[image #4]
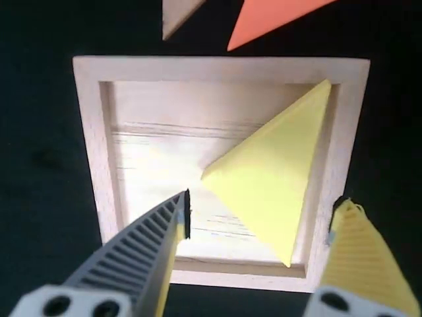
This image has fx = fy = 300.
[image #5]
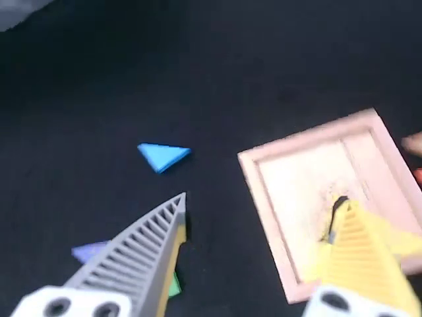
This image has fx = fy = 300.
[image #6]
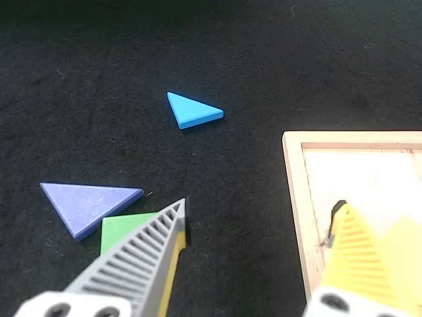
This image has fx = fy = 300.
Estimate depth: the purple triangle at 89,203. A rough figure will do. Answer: 181 mm.
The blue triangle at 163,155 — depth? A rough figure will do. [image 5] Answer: 272 mm.
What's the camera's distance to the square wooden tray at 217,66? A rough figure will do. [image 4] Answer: 129 mm.
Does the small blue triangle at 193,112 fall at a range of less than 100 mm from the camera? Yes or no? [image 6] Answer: No.
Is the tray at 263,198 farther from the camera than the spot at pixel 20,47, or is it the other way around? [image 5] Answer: The spot at pixel 20,47.
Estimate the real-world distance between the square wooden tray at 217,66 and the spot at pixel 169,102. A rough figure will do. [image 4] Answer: 28 mm.
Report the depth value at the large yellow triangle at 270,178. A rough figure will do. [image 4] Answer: 135 mm.
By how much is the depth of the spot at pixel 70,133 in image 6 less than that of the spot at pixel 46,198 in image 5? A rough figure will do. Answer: 66 mm.
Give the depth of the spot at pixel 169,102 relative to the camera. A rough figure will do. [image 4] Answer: 138 mm.
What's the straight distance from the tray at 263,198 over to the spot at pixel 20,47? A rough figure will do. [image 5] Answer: 347 mm.
